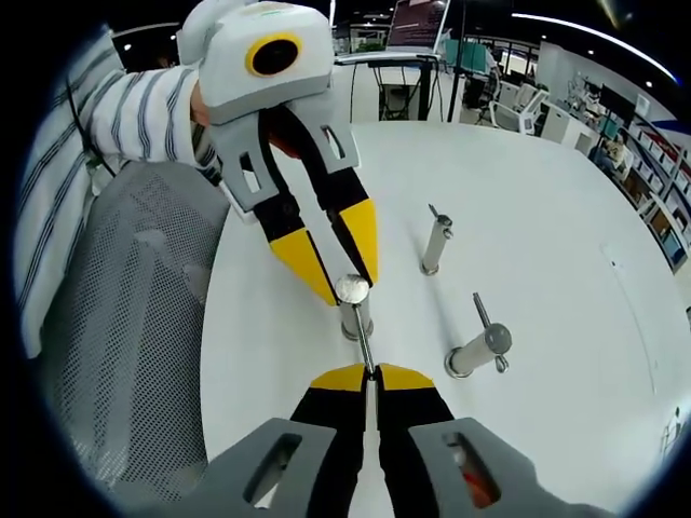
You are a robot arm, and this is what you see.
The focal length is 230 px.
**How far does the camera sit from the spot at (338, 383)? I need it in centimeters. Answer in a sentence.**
The range from the camera to the spot at (338, 383) is 8.7 centimeters.

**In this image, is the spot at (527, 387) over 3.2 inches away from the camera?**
Yes.

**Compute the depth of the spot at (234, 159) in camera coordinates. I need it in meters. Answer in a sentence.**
In camera coordinates, the spot at (234, 159) has a depth of 0.105 meters.

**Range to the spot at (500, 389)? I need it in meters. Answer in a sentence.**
Seen from the camera, the spot at (500, 389) lies at a depth of 0.142 meters.

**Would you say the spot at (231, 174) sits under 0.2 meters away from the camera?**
Yes.

